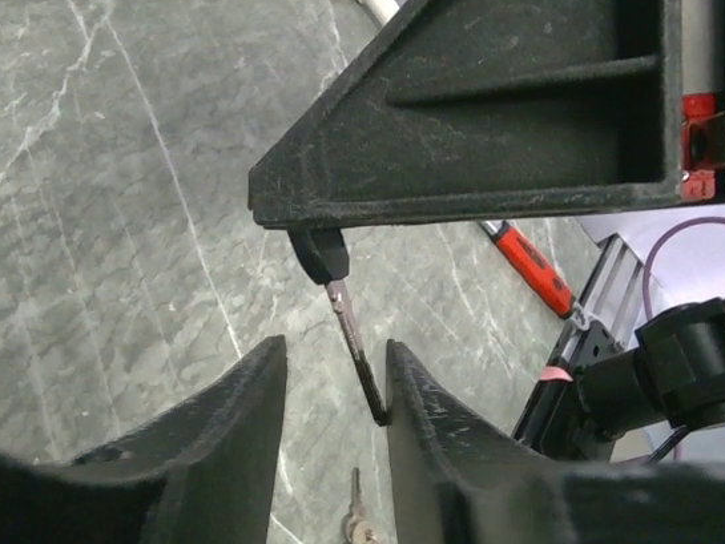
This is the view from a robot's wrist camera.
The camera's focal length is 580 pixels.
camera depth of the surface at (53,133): 32.6 cm
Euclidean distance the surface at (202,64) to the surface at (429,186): 36.3 cm
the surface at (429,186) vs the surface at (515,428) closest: the surface at (429,186)
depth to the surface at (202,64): 42.5 cm
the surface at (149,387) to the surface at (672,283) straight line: 65.5 cm
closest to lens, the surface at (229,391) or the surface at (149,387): the surface at (229,391)
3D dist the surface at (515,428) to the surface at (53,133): 37.8 cm
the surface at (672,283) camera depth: 71.6 cm
